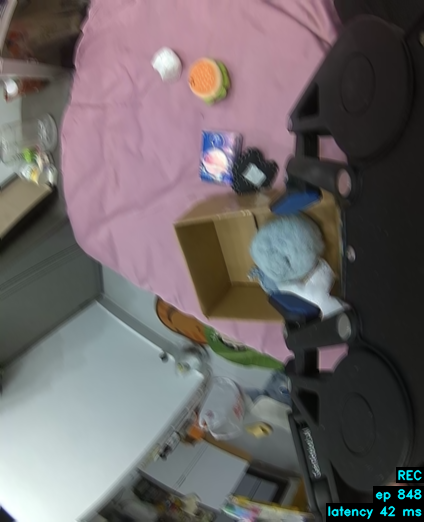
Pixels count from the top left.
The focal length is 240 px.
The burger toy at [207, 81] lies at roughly 254 mm from the camera.
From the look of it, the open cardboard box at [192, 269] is 332 mm from the camera.
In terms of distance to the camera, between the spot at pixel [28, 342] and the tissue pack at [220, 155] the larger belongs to the spot at pixel [28, 342].
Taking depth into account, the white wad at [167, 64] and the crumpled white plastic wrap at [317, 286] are 362 mm apart.
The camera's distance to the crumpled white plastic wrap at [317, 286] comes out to 262 mm.
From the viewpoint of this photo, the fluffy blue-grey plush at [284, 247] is 284 mm away.
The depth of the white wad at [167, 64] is 268 mm.
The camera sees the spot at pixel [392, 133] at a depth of 37 mm.
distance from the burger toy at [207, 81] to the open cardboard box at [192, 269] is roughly 256 mm
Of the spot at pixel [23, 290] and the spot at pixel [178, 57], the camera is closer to the spot at pixel [178, 57].
